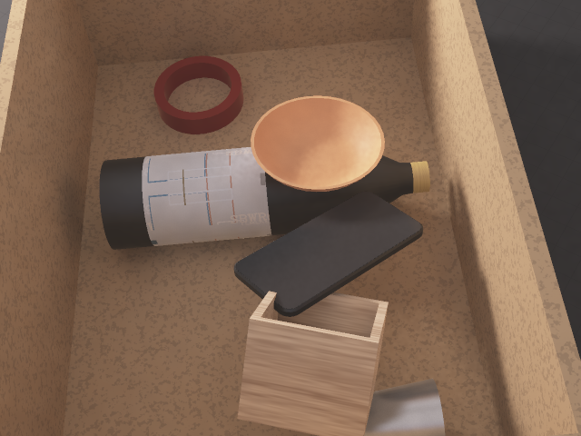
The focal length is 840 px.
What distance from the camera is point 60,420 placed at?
2.411 feet

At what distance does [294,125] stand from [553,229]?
27.7cm

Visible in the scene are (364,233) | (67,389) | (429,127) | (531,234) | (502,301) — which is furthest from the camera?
(429,127)

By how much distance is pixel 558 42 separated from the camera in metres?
0.985

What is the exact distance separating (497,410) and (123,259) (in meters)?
0.386

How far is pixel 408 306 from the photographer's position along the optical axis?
79.2 centimetres

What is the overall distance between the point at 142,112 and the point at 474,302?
1.423ft

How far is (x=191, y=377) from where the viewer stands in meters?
0.763

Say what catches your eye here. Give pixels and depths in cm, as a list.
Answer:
- bottle [223,197]: 78.2 cm
- bin [313,365]: 59.5 cm
- phone [328,252]: 69.1 cm

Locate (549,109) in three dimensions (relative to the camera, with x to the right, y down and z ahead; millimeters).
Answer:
(284, -119, 926)

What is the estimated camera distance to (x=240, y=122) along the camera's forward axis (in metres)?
0.939

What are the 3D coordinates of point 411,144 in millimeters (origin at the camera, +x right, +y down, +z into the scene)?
(130, -78, 905)

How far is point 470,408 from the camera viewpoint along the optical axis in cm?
73.0

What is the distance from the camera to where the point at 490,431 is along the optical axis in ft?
2.354

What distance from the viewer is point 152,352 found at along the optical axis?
2.559 ft

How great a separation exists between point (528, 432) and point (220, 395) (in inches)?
10.82

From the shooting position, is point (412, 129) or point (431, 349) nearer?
point (431, 349)

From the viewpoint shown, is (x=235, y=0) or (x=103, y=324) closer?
(x=103, y=324)
